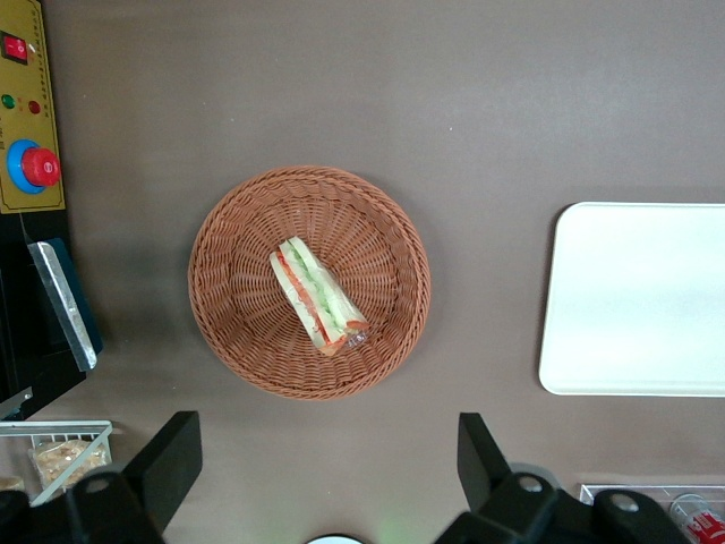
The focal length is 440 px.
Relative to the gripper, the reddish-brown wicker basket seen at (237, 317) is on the left.
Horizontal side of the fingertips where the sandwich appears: left
